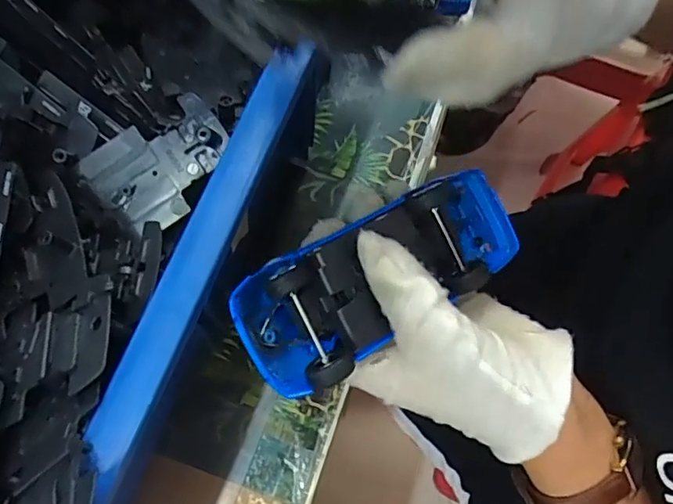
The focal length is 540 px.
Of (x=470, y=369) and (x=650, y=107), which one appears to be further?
(x=650, y=107)

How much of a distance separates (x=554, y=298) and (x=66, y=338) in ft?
2.056

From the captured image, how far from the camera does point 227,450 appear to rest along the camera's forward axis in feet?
0.941

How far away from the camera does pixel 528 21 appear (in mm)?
185

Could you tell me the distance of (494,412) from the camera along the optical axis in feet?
0.719

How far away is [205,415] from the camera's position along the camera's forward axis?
0.293 metres

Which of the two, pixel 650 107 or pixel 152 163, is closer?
pixel 152 163

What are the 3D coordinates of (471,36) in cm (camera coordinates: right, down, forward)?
(4.5, -7.2, 18.1)

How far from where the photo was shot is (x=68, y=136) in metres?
0.258

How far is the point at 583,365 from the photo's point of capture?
2.280 feet

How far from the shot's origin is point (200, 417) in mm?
293

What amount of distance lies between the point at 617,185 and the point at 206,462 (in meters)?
0.596

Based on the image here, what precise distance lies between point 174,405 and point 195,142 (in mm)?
144

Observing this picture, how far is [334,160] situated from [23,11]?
182 millimetres

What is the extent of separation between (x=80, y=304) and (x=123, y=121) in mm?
110

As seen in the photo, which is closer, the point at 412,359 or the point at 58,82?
the point at 412,359

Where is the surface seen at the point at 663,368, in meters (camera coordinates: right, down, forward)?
(0.401, 0.143, 0.663)

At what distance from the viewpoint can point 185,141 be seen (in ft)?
0.836

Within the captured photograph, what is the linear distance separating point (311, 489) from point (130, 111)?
0.214 m

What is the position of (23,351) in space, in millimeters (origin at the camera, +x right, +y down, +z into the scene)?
(-120, 38, 206)

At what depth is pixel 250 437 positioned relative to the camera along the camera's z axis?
288mm

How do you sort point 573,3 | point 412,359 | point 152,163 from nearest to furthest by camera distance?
point 573,3 → point 412,359 → point 152,163

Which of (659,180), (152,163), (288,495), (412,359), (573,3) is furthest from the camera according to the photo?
(659,180)
